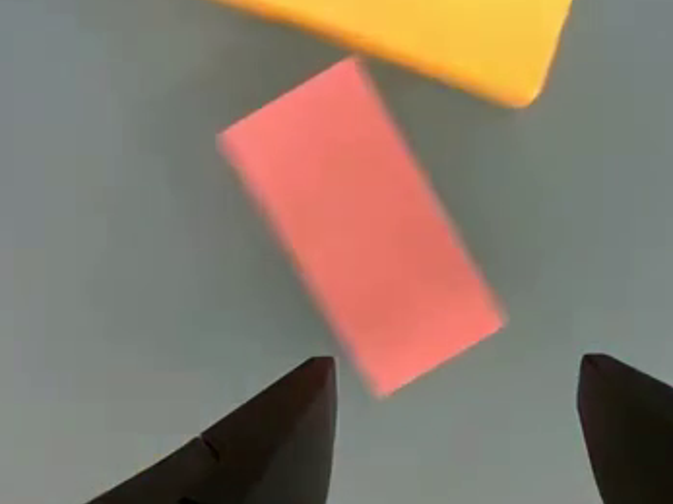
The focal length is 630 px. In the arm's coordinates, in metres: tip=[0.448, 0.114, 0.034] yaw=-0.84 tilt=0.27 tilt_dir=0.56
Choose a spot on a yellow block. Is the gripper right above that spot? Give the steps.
Yellow block: at (448, 4)
Going straight down, the gripper lands at: (452, 349)
Offset right in the image: about -0.004 m
Offset up in the image: about 0.071 m
Image right, in the arm's axes = (cos(yaw), sin(yaw)) = (cos(-0.84), sin(-0.84)) = (0.667, -0.745)
Image up, in the arm's axes = (-sin(yaw), cos(yaw)) = (0.745, 0.667)
Move = offset right * image right + offset up * image up = -0.004 * (0.667, -0.745) + 0.071 * (0.745, 0.667) = (0.050, 0.050) m
Goal = tip + move = (0.448, 0.114) + (0.050, 0.050) = (0.498, 0.164) m
Distance to move = sqrt(0.050^2 + 0.050^2) = 0.071 m
Lined up (within 0.02 m)? 0.071 >= 0.02, so no
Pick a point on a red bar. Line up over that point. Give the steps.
Red bar: at (328, 169)
Going straight down, the gripper lands at: (452, 349)
Offset right in the image: about -0.026 m
Offset up in the image: about 0.040 m
Image right, in the arm's axes = (cos(yaw), sin(yaw)) = (cos(-0.84), sin(-0.84)) = (0.667, -0.745)
Image up, in the arm's axes = (-sin(yaw), cos(yaw)) = (0.745, 0.667)
Move = offset right * image right + offset up * image up = -0.026 * (0.667, -0.745) + 0.040 * (0.745, 0.667) = (0.012, 0.046) m
Goal = tip + move = (0.448, 0.114) + (0.012, 0.046) = (0.460, 0.160) m
Distance to move = sqrt(0.012^2 + 0.046^2) = 0.048 m
Lined up to begin with (within 0.02 m)? 0.048 >= 0.02, so no
